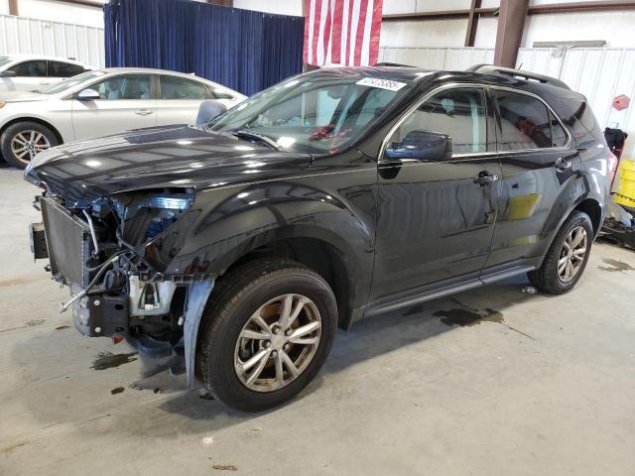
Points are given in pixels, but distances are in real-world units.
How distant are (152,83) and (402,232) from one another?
5.85 meters

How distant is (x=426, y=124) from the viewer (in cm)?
287

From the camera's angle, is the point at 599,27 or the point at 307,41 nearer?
the point at 599,27

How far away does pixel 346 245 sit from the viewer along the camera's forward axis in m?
2.48

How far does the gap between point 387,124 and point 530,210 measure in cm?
137

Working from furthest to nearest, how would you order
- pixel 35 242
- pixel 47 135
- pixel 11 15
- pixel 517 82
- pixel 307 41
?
pixel 11 15 → pixel 307 41 → pixel 47 135 → pixel 517 82 → pixel 35 242

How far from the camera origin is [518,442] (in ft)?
7.81

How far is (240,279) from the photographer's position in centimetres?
221

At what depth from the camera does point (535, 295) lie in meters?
4.14

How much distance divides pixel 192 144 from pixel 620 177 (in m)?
5.91

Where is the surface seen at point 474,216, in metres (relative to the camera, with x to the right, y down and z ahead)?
(0.92, -0.13, 3.05)

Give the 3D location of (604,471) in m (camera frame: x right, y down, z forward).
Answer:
(1.24, 1.01, 2.25)

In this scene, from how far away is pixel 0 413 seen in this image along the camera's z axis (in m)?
2.30

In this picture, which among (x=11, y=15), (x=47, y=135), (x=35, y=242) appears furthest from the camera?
(x=11, y=15)

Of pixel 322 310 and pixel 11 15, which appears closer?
pixel 322 310

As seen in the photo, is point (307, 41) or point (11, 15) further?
point (11, 15)

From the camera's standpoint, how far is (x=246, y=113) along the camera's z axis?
3295 millimetres

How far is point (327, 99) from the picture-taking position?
3037 mm

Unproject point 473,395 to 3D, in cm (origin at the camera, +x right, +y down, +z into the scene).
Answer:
(82, 82, 272)

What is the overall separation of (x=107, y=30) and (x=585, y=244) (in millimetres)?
9170

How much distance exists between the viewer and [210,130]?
314 centimetres

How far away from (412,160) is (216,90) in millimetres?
5777

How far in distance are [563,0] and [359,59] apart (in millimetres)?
3013
